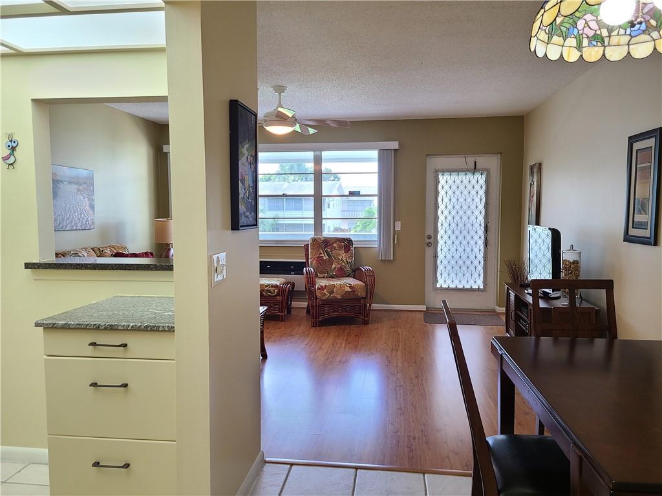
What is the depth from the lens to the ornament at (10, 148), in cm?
248.3
